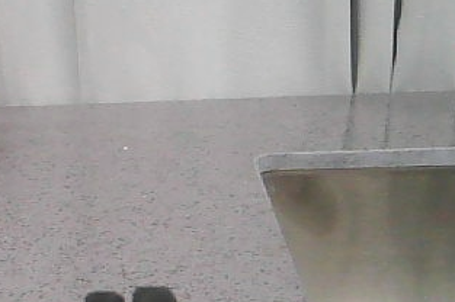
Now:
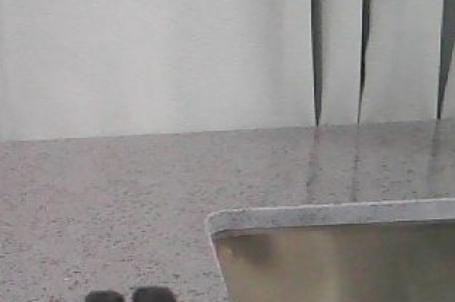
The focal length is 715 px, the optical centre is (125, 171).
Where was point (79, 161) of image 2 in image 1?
[147, 119]
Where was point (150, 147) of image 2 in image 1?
[207, 109]
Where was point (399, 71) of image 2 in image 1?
[426, 48]
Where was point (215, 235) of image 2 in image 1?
[263, 174]
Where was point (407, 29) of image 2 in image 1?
[435, 11]
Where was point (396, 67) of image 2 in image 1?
[424, 44]
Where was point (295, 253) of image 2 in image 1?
[329, 188]
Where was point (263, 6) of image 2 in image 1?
out of view
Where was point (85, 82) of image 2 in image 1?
[152, 53]
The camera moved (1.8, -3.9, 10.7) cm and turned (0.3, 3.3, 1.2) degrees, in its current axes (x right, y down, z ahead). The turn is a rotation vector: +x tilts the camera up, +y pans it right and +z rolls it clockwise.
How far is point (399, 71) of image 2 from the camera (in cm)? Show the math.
In image 1: (426, 48)
Lens distortion: small
With the camera's turn undone = (426, 48) rotated by (-0.3, -3.3, -1.2) degrees = (376, 49)
Parallax in x = 376 - 399 = -23 px
Pixels from centre = 376 - 125 = 251 px
Depth = (focal length × move right - pixels from centre × move ahead) / parallax = (715 × 1.8 - 251 × 10.7) / (-23) = (1287 - 2685.7) / (-23) = -1398.7 / (-23) = 60.8 cm
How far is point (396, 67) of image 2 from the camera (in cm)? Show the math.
In image 1: (424, 44)
Lens distortion: small
With the camera's turn undone = (424, 44) rotated by (-0.3, -3.3, -1.2) degrees = (374, 45)
Parallax in x = 374 - 396 = -22 px
Pixels from centre = 374 - 125 = 249 px
Depth = (focal length × move right - pixels from centre × move ahead) / parallax = (715 × 1.8 - 249 × 10.7) / (-22) = (1287 - 2664.3) / (-22) = -1377.3 / (-22) = 62.6 cm
